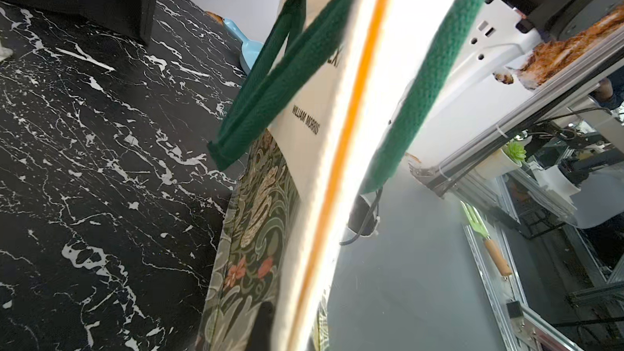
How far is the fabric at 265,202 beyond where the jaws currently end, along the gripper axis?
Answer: 0.093 metres ahead.
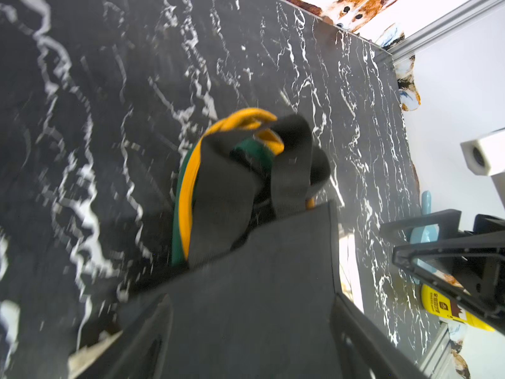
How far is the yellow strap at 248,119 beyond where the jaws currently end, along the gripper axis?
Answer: 0.165 metres ahead.
